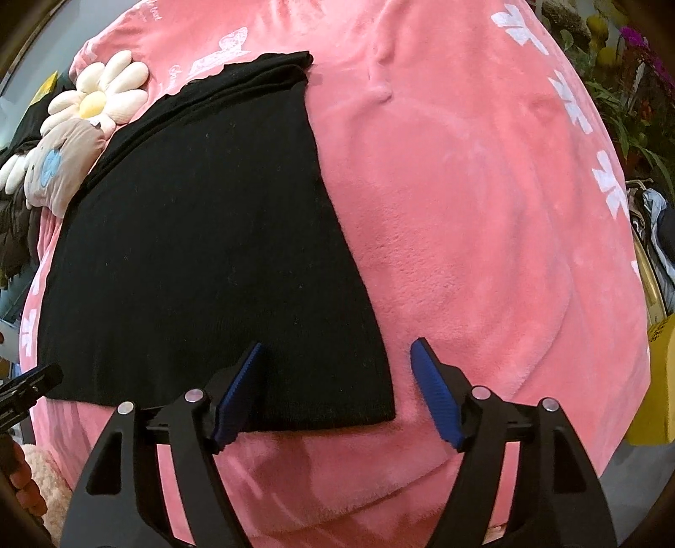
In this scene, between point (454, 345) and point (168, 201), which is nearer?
point (454, 345)

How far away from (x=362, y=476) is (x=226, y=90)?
35.6 cm

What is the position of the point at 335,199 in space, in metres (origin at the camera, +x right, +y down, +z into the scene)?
(-0.002, -0.044, 0.150)

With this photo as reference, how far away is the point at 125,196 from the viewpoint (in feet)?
0.591

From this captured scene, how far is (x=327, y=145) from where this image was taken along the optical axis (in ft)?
0.564

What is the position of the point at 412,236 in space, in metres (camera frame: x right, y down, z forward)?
(0.040, -0.020, 0.137)

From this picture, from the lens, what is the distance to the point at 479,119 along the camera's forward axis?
21.7 cm

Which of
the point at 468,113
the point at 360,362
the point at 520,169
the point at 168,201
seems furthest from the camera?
the point at 468,113

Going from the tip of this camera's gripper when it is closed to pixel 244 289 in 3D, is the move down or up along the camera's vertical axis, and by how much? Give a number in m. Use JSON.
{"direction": "up", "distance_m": 0.029}

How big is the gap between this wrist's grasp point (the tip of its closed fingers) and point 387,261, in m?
0.049

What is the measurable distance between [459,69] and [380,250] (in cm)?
32.9

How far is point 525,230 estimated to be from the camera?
0.146 meters

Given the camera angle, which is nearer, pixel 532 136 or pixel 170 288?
pixel 170 288

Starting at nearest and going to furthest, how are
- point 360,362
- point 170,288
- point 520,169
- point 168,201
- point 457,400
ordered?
point 457,400, point 360,362, point 170,288, point 168,201, point 520,169

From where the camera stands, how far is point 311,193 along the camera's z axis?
0.148m

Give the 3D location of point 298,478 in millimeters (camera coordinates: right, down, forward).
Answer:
(-18, 93, 90)

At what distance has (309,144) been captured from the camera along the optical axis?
0.548 ft

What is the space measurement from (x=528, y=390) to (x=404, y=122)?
22.2cm

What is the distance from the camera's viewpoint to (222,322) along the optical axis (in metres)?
0.118

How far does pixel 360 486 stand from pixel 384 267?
0.352 ft

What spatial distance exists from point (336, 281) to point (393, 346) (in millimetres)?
41

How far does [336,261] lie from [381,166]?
0.079m

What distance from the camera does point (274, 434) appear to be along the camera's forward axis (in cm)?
9.9

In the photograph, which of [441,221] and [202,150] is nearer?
[441,221]

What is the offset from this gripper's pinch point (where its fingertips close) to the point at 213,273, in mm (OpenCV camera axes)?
(-69, -36, 0)

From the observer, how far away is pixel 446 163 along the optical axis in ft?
0.558

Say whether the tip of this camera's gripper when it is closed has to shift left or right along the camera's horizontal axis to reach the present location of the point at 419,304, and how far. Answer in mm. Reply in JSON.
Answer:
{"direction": "right", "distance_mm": 38}
